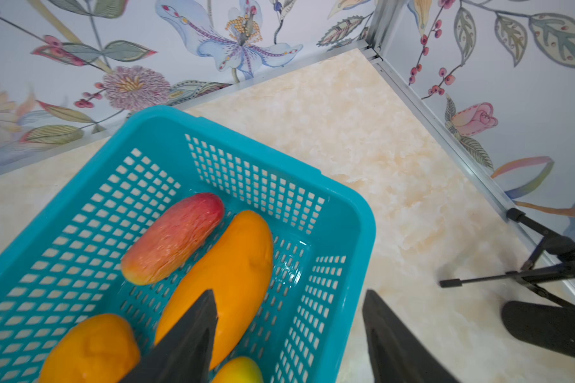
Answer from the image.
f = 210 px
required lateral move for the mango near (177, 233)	left
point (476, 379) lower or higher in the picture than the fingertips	lower
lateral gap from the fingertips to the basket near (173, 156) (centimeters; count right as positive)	-14
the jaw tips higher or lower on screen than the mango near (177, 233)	lower
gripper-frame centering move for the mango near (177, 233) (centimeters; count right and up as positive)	[-13, -6]
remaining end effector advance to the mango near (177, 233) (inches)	5
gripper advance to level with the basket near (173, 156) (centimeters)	18
